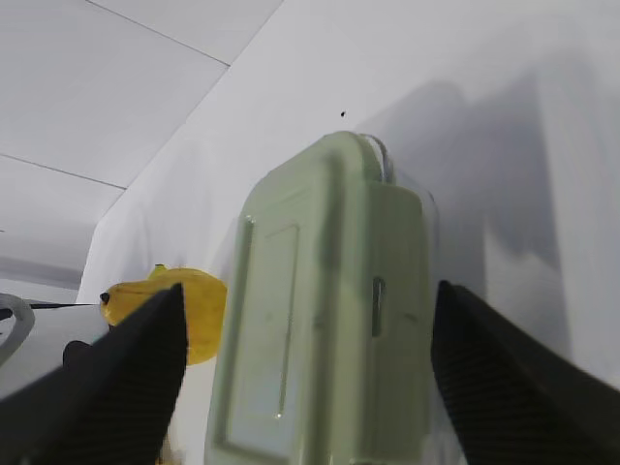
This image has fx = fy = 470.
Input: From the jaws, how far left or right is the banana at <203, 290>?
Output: To line the gripper up with the banana at <203, 290>, it needs to move 2.7 inches left.
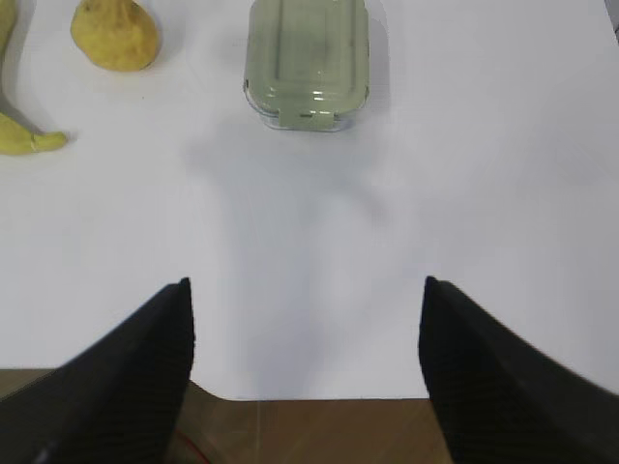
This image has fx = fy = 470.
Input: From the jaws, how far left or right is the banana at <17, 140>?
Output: To line the gripper up with the banana at <17, 140>, it needs to move 9.3 inches left.
